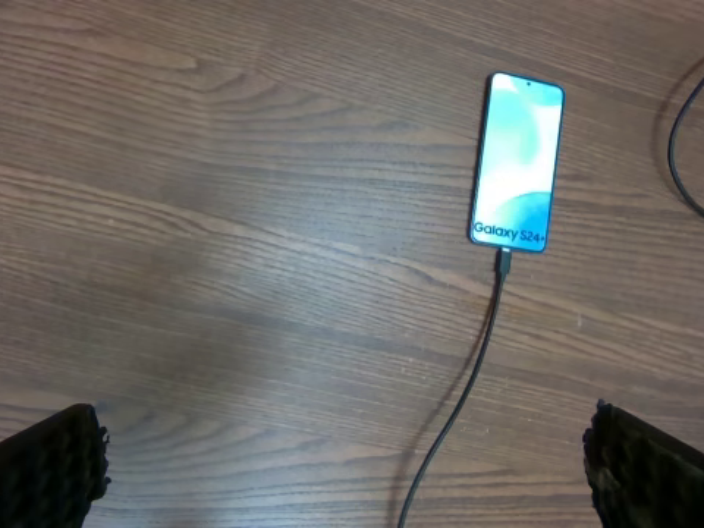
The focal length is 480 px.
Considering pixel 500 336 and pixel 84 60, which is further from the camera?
pixel 500 336

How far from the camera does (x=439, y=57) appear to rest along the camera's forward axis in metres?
0.430

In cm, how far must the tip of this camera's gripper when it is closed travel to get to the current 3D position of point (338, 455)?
33.4

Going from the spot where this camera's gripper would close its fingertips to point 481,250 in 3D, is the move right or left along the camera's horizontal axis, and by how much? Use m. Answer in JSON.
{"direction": "right", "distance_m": 0.122}

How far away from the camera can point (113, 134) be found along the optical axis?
1.203 feet

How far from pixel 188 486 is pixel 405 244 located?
10.56 inches

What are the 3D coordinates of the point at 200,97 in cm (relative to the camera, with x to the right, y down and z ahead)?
(-12.4, -13.5, 38.2)

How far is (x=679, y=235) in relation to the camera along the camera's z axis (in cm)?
48.7

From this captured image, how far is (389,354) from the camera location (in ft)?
1.362

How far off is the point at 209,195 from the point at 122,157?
73 millimetres

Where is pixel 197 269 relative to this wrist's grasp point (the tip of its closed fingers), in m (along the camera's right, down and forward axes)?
(-0.120, -0.030, 0.284)

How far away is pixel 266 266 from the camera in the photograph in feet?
1.286

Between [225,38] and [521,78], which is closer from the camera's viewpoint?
[225,38]

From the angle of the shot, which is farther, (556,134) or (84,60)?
(556,134)

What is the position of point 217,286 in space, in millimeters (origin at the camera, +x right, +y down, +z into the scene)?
(-109, 18, 383)

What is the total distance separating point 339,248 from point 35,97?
265mm

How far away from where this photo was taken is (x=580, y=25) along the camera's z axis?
0.465 metres

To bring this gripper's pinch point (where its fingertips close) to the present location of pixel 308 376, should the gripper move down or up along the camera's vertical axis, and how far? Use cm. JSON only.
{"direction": "down", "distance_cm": 6.0}

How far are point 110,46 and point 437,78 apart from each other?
275 mm

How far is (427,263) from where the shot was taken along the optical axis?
0.424 m

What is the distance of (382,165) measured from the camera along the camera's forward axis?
1.366 feet

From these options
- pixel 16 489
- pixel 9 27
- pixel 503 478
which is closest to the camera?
pixel 16 489

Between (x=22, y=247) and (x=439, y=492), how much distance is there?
0.399 m

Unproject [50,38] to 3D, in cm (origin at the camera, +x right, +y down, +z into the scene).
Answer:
(-23.4, -17.5, 35.8)

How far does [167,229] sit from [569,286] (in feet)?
1.198

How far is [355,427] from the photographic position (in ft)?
1.336

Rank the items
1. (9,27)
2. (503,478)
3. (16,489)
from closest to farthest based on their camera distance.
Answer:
(16,489) < (9,27) < (503,478)
